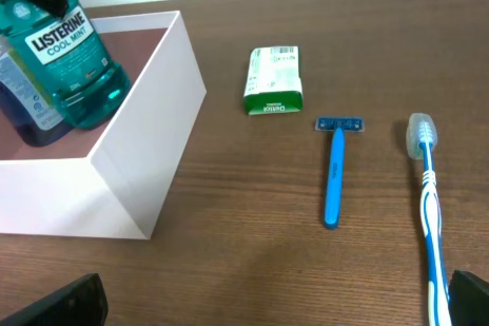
Is the strip of image to the left of the box at x=83, y=186 wider than the strip to its right?
no
If you swept your gaze across the photo from one side edge to the other, which edge, right or left, should you start from to reach the mouthwash bottle at x=30, y=8 as late as possible?
right
